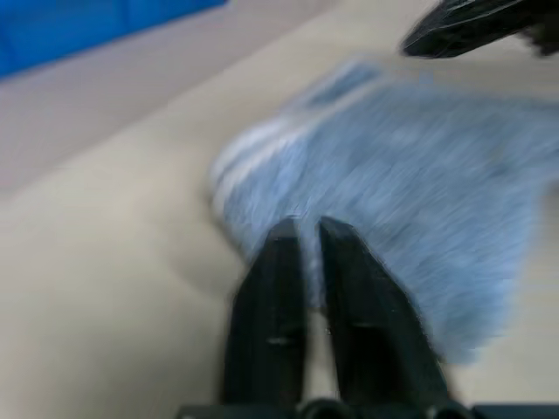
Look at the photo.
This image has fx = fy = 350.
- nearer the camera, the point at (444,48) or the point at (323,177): The point at (323,177).
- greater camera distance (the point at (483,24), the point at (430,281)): The point at (483,24).
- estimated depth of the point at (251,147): 0.146 m.
